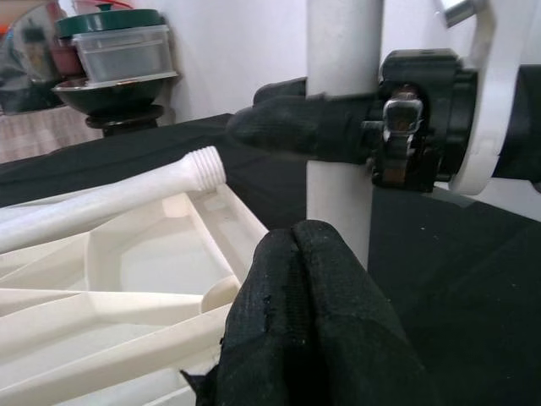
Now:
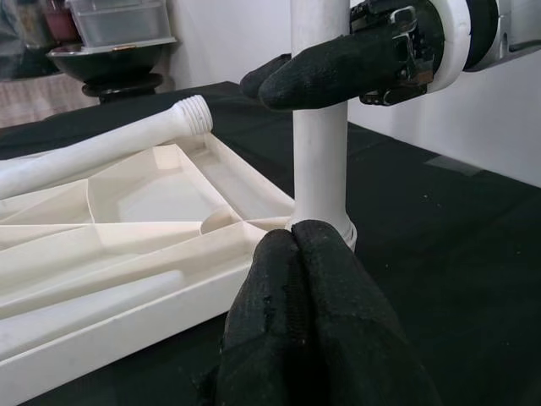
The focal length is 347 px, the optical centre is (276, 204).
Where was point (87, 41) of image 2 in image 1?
[92, 77]
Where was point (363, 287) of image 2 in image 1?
on the gripper
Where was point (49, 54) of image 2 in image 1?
[54, 89]
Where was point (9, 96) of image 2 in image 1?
[14, 129]
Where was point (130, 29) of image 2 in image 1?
[133, 64]
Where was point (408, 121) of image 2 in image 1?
hidden
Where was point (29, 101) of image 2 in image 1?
[33, 132]
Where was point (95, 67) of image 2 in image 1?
[99, 100]
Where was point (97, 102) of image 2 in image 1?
[100, 135]
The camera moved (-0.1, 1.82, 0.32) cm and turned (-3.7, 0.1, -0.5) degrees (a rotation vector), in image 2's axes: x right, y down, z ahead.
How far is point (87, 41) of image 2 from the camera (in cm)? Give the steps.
Match in image 1: (92, 77)
Lens distortion: small
Without the rotation = (92, 77) rotated by (3.7, -0.1, 0.5) degrees = (88, 49)
Disparity in y = 49 - 41 = 8 px, too small to triangulate
Estimated depth: about 90.3 cm
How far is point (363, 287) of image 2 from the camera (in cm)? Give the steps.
Match in image 1: it moves with the camera, so can't triangulate
Estimated depth: about 6.7 cm
